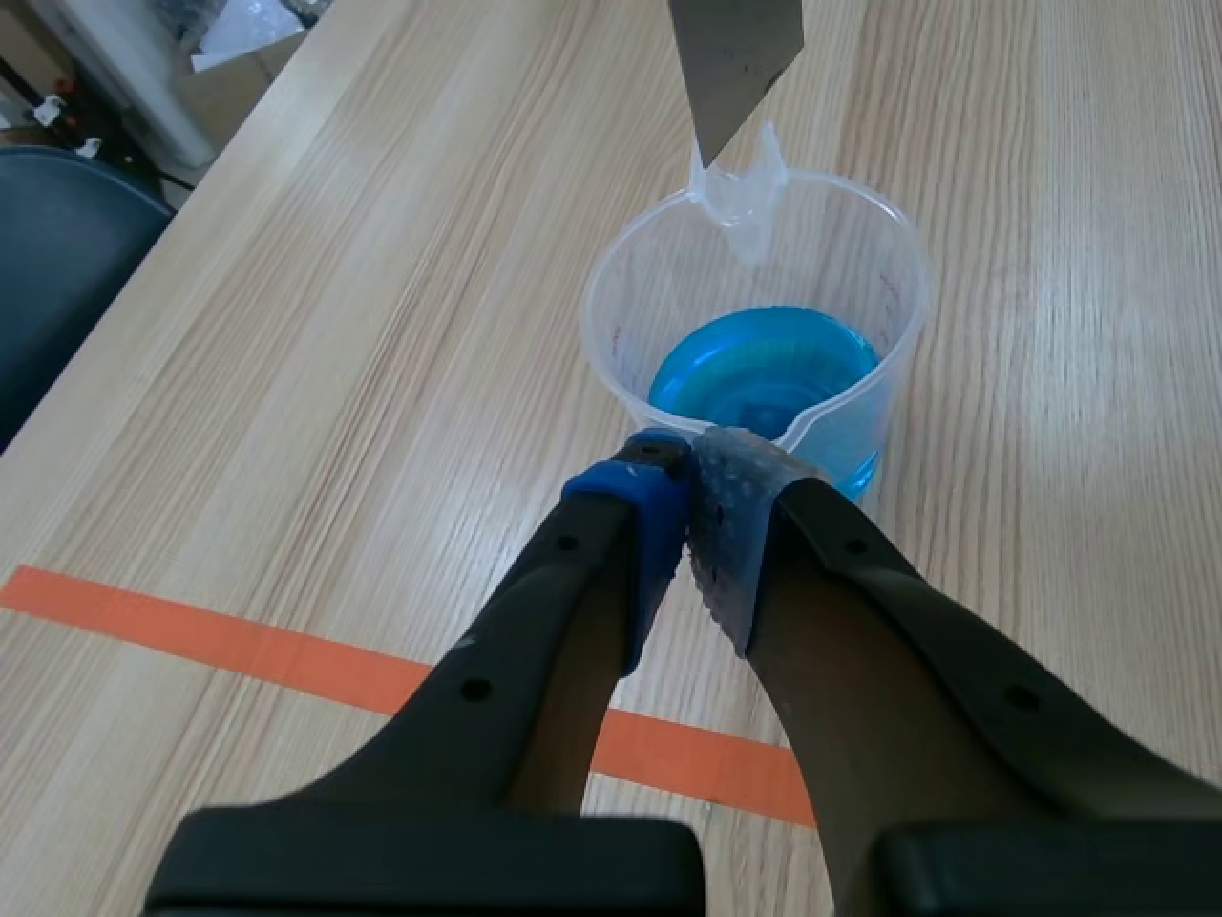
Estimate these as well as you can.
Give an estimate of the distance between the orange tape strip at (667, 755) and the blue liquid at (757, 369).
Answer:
roughly 13.9 cm
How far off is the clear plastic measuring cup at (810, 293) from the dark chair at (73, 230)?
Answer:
roughly 44.2 cm
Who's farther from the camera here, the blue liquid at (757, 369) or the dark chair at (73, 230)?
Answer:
the dark chair
